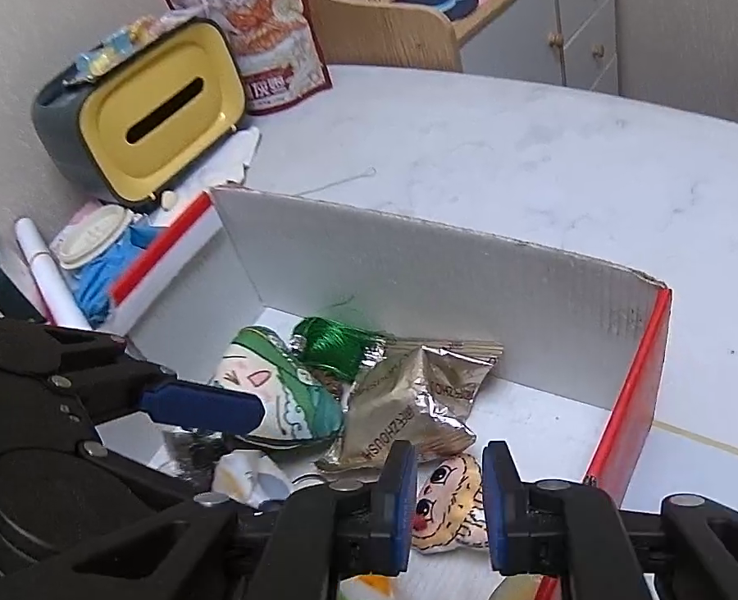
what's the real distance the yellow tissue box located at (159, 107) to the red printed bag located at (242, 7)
around 5.3 inches
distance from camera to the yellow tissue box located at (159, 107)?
around 21.4 inches
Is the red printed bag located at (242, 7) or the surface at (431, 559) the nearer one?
the surface at (431, 559)
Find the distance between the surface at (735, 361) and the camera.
around 12.0 inches
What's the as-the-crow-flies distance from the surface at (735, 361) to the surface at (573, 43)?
around 28.5 inches
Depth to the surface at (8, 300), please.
around 18.5 inches
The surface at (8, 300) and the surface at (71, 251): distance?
around 3.6 inches
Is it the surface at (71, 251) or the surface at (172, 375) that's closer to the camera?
the surface at (172, 375)
